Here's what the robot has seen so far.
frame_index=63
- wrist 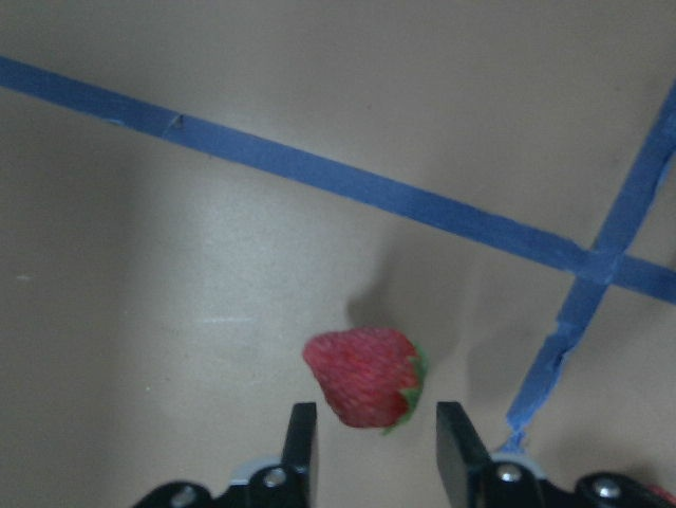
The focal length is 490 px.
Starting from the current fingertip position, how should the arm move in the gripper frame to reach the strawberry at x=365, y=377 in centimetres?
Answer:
In the end effector's own frame, reaching the strawberry at x=365, y=377 takes a move of 0.4 centimeters left, 2.4 centimeters up and 1.5 centimeters back.
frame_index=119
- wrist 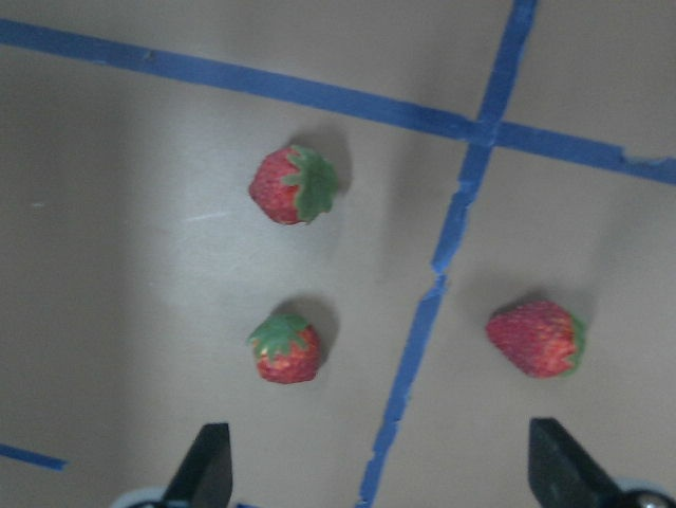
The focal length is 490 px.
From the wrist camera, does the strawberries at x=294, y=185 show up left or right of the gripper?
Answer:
From the hand's current position, the strawberries at x=294, y=185 are to the left.
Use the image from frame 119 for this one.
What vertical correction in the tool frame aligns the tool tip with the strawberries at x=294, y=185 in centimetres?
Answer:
In the tool frame, the strawberries at x=294, y=185's up/down displacement from the approach line is 8.1 centimeters up.
